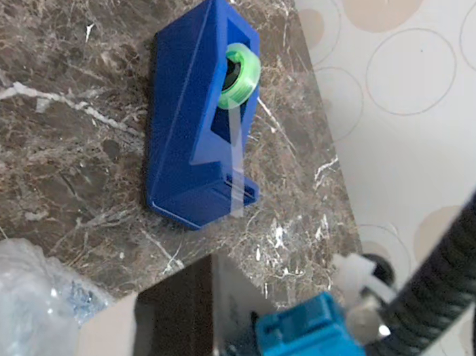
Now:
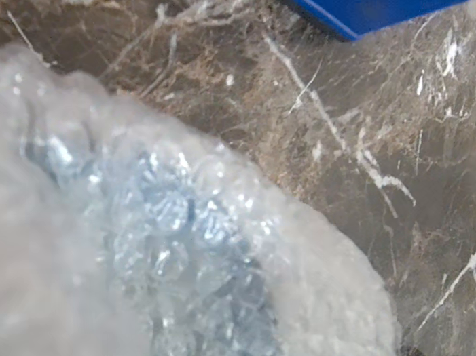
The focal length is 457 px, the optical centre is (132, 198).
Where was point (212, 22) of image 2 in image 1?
[108, 224]
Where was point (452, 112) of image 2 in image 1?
[289, 271]
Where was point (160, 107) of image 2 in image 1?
[80, 271]
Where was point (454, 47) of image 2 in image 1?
[280, 229]
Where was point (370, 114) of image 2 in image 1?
hidden
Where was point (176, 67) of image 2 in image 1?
[88, 249]
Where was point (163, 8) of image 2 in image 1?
[79, 219]
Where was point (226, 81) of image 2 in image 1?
[119, 256]
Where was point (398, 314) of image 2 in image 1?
out of view
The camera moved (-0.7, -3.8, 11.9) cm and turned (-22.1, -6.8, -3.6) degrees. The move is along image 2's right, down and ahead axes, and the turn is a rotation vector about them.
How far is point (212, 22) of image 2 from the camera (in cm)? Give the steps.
Match in image 1: (108, 224)
Lens distortion: small, but non-square pixels can throw off triangulation
Estimated depth: about 16.9 cm
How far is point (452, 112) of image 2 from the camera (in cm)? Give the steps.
Match in image 1: (289, 271)
Lens distortion: small, but non-square pixels can throw off triangulation
Estimated depth: about 31.2 cm
